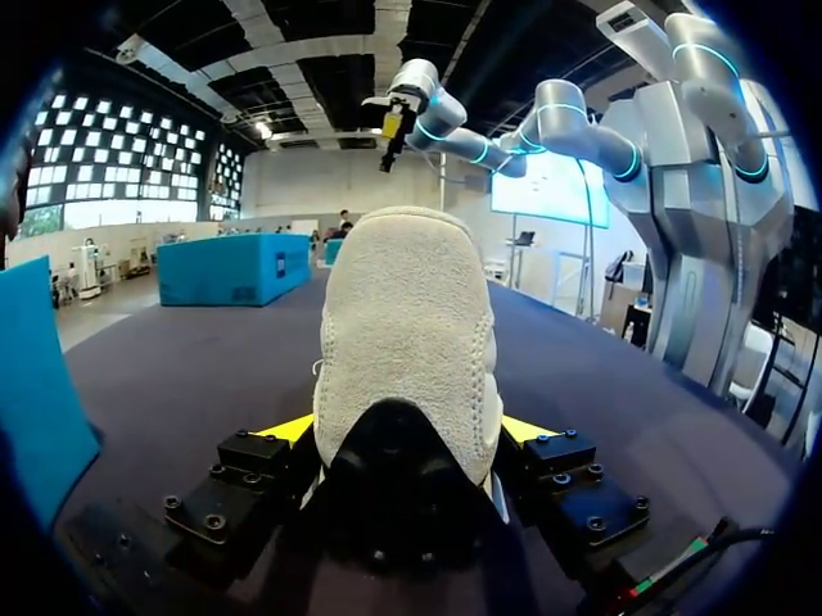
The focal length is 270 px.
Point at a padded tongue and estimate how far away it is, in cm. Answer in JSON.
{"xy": [406, 334], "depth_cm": 8.0}
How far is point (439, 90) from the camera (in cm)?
47.1
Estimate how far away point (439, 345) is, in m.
0.079
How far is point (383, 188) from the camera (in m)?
6.466
